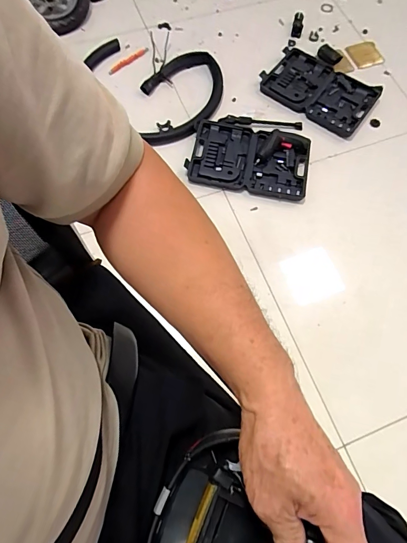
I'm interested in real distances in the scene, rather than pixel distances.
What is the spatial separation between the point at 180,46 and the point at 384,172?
89.9 cm

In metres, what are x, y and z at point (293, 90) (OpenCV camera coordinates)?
(0.326, -0.656, 1.312)

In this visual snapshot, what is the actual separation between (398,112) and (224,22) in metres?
0.77

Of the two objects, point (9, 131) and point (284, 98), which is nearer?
point (9, 131)

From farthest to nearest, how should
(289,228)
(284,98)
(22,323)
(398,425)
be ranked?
(284,98) → (289,228) → (398,425) → (22,323)

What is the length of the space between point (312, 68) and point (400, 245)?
2.375 feet

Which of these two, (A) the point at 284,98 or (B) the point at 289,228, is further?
(A) the point at 284,98

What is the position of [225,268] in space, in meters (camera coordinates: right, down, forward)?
(0.018, -0.002, 0.295)

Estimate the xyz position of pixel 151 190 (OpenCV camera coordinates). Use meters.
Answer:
(-0.042, -0.065, 0.287)

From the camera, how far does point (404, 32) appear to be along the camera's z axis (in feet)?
4.55

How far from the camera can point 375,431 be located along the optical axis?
2.954 ft

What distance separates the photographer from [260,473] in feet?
0.83

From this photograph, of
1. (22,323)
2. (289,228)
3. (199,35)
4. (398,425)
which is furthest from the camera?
(199,35)

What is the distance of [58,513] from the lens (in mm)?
242

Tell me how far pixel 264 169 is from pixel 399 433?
83.7 cm

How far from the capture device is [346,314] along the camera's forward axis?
3.322 ft

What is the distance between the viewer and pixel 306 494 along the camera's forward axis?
0.24 meters

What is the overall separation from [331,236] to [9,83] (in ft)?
3.38

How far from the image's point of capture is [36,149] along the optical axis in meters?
0.21

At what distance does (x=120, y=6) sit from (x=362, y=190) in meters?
1.23

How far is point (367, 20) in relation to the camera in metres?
1.40

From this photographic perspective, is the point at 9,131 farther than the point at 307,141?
No

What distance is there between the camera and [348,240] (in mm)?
1098
